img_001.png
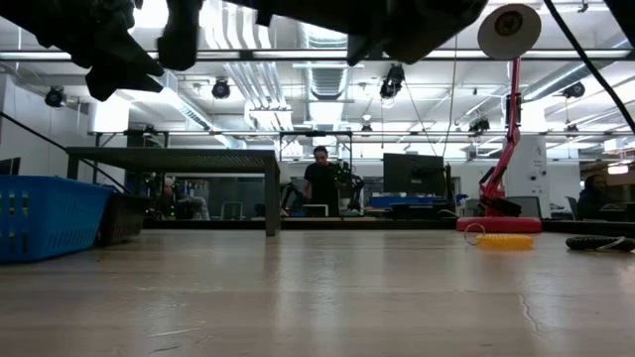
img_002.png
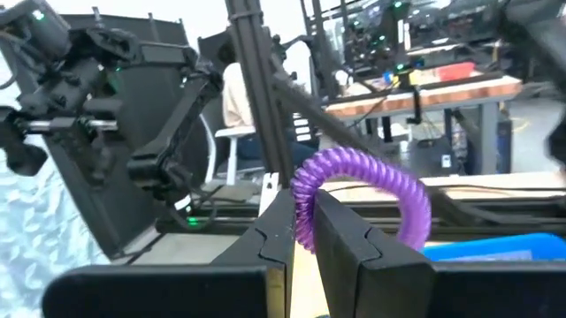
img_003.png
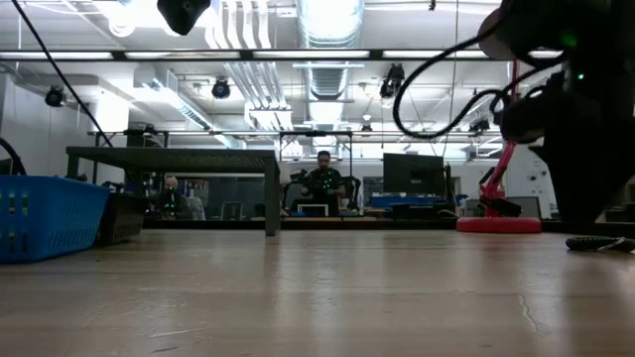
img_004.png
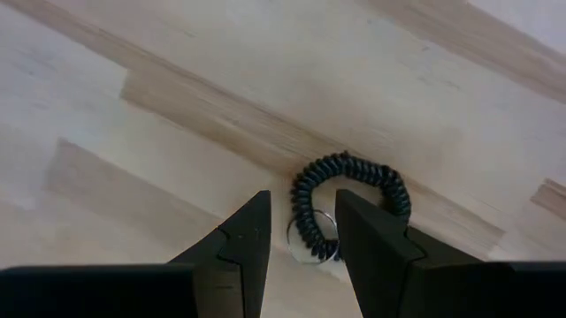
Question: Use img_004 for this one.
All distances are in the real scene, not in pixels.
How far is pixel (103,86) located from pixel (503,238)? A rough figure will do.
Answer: ~208 millimeters.

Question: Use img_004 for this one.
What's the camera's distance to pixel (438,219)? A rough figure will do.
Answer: ~140 millimeters.

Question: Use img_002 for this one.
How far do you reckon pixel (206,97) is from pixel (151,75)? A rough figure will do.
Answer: ~2254 millimeters.

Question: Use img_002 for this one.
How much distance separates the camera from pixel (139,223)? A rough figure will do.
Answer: ~2390 millimeters.

